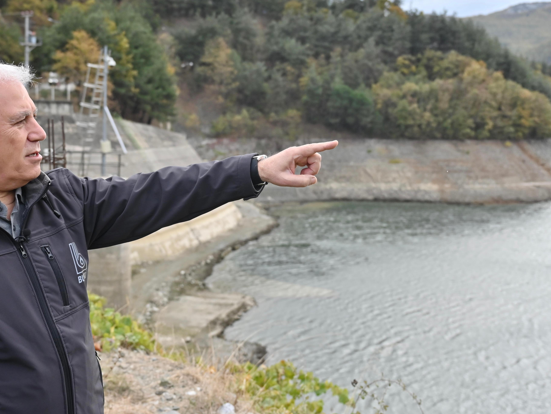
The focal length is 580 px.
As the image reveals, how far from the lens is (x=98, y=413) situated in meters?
2.29

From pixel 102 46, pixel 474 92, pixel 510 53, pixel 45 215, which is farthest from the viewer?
pixel 510 53

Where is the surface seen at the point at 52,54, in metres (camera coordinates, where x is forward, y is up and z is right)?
(32.32, 8.23, -11.99)

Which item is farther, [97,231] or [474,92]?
[474,92]

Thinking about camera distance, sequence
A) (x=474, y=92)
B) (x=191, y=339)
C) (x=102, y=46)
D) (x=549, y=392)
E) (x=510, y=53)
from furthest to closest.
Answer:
(x=510, y=53)
(x=474, y=92)
(x=102, y=46)
(x=191, y=339)
(x=549, y=392)

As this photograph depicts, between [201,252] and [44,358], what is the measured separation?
20.6 meters

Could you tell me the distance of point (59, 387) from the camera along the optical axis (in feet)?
6.76

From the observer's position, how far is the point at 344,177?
3817 centimetres

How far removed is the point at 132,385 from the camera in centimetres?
598

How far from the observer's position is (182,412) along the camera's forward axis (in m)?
5.43

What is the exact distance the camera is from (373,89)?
4563 cm

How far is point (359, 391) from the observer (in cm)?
1011

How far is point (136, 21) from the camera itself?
39191 millimetres

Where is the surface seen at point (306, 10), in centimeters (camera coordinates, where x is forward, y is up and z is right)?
(6159, 2083, 330)

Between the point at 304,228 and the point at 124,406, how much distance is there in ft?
76.8

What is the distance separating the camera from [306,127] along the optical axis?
45.7 meters

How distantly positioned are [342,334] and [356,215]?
17.6 meters

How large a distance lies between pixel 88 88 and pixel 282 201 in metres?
12.5

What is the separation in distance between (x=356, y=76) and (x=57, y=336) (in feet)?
157

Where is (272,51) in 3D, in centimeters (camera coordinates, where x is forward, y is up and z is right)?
(5175, 1378, -20)

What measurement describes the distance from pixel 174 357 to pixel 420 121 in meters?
37.0

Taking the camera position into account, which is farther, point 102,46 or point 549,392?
point 102,46

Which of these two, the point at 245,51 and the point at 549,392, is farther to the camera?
the point at 245,51
